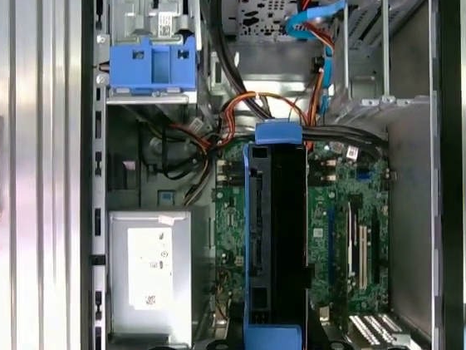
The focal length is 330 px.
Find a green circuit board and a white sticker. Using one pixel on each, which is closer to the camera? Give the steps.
Green circuit board: at (348, 192), depth ≈ 45.9 cm
White sticker: at (150, 278), depth ≈ 31.7 cm
Depths: 31.7 < 45.9
Answer: white sticker
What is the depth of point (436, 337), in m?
0.313
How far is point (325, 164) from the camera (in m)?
0.453
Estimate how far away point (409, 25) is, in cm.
38.4
